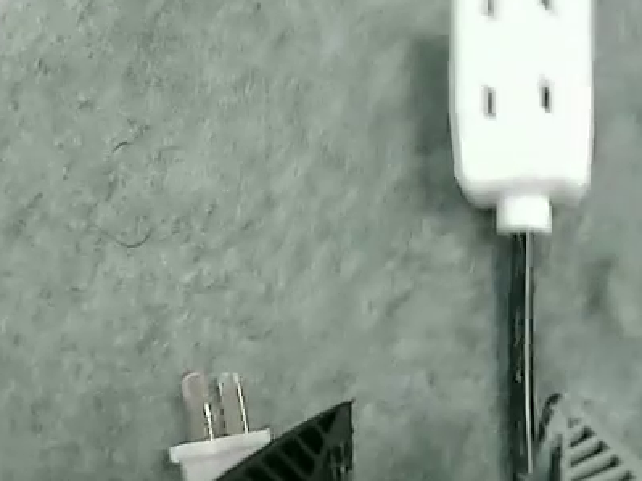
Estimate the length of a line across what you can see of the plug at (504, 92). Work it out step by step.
Actual size ≈ 3.0 cm
Opposite edges: (449, 92), (591, 92)
Apparent size = 591 - 449 = 142 px
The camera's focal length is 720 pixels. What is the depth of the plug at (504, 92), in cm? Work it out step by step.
Depth = focal length × actual size / apparent size = 720 × 3.0 / 142 = 15.2 cm
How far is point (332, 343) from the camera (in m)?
0.175
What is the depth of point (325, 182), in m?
0.182
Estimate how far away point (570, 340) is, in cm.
15.8
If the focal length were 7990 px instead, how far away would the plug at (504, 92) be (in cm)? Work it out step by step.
Depth = focal length × actual size / apparent size = 7990 × 3.0 / 142 = 168.8 cm
